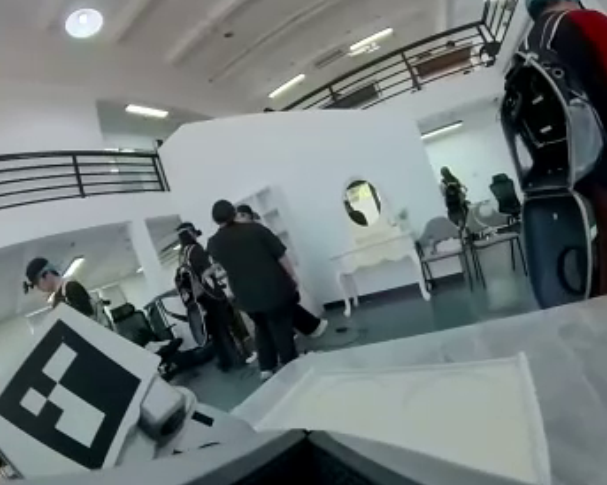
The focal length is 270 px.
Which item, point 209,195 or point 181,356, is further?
point 209,195

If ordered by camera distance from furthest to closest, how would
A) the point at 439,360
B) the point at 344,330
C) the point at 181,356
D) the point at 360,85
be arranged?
the point at 360,85 → the point at 181,356 → the point at 344,330 → the point at 439,360

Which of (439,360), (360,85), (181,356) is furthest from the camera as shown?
(360,85)

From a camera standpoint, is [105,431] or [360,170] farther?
[360,170]

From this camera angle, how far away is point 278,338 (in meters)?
2.06

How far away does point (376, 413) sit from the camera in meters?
0.20

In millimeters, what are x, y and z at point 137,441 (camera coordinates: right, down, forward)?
(-86, 95, 98)

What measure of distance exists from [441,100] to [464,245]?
276.2 centimetres

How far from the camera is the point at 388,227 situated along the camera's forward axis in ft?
9.68

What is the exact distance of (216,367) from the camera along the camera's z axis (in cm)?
281.5

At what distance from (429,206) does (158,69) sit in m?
6.21

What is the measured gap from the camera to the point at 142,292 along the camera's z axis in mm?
5423

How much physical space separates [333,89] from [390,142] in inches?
103.10

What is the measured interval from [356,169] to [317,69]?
470.2 centimetres

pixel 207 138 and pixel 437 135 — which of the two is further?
pixel 437 135

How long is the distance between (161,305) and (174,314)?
0.751 ft

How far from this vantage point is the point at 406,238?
2.72 metres

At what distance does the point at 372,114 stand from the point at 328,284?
2.15 metres

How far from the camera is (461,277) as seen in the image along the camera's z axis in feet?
9.10

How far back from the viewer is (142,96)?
4.88 metres

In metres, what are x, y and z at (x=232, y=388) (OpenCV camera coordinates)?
(-0.662, 1.299, 2.140)

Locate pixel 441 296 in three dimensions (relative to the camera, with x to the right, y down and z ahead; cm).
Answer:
(142.5, 51.5, 251.4)

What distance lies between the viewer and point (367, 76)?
443.5 centimetres
